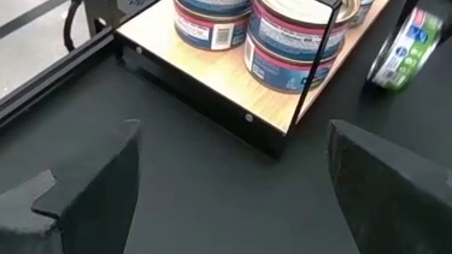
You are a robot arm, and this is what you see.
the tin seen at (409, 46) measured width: 4 cm
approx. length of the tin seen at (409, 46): 8 cm
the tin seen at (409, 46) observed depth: 36 cm
